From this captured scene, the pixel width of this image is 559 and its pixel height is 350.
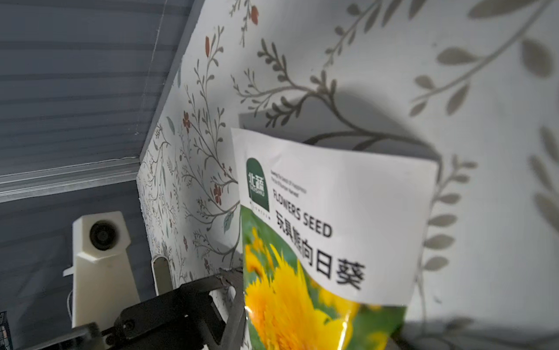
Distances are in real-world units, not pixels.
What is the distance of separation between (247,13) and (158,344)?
0.612 ft

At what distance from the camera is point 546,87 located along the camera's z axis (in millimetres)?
58

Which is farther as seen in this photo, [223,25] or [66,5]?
[66,5]

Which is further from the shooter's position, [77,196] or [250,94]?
[77,196]

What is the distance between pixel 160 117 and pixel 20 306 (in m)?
0.566

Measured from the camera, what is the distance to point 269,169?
12.8 cm

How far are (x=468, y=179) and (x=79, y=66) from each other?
33.0 centimetres

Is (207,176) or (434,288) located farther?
(207,176)

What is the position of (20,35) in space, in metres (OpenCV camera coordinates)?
(-0.204, -0.102, 0.213)

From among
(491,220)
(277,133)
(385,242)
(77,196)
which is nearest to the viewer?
(491,220)

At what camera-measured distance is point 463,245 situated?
72mm

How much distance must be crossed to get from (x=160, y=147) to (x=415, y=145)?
0.319 metres

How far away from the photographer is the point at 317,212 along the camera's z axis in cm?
10.3

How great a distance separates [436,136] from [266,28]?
0.082 meters

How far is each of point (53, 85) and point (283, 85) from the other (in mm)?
300

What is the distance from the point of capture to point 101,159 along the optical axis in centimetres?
62.2

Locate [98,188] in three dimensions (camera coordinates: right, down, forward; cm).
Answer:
(-43.2, 3.0, 65.1)

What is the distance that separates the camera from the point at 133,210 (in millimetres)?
678

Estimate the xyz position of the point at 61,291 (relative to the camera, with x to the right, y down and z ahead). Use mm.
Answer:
(-479, 239, 584)

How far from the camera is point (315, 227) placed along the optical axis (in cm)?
10.5

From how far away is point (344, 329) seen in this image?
0.100 metres

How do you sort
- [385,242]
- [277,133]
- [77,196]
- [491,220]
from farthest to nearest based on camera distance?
[77,196]
[277,133]
[385,242]
[491,220]

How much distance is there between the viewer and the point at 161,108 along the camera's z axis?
1.021ft
